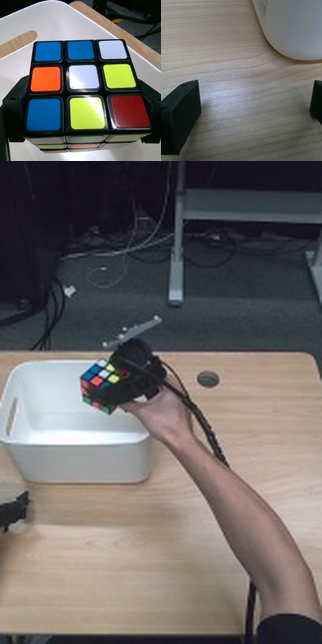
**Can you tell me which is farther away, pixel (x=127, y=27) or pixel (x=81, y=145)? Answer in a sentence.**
The farther one is pixel (x=127, y=27).

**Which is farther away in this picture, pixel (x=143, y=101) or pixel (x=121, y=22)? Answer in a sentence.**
Pixel (x=121, y=22) lies farther out.

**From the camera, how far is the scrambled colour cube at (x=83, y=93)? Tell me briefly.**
7.7 cm, roughly.

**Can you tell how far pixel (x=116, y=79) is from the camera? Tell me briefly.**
8.2 cm, roughly.

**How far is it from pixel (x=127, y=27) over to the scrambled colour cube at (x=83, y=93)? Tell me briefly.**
roughly 140.0 cm

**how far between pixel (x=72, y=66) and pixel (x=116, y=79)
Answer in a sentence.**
It comes to 2.6 cm.

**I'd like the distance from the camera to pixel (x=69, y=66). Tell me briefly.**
Roughly 8.5 cm.

